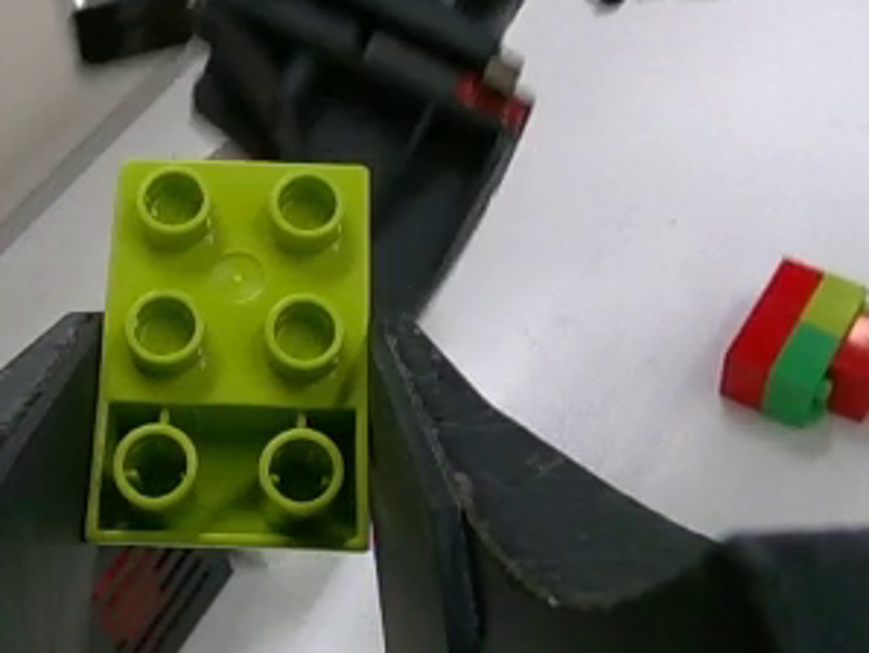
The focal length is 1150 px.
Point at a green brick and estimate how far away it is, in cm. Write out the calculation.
Location: (797, 392)
Edges: (785, 424), (818, 327)
Span in the image = √((818 - 785)² + (424 - 327)²) = 102 px
True span ≈ 4.4 cm
Distance = focal length × true span / span in the image = 1150 × 4.4 / 102 = 49.6 cm
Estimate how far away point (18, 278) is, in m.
0.650
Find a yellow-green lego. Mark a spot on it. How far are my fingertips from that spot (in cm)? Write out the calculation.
Where the fingertips would meet: pixel (231, 336), depth ≈ 14.9 cm
Yellow-green lego: pixel (231, 435), depth ≈ 13.1 cm
Forward = object depth - fingertip depth = 13.1 - 14.9 = -1.8 cm
Right of the fingertips ≈ 0.1 cm
Down from the fingertips ≈ 0.9 cm
Total distance = √(forward² + right² + down²) = √((-1.8)² + 0.1² + 0.9²) = 2.0 cm
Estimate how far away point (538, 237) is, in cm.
59.8
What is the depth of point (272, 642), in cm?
47.6
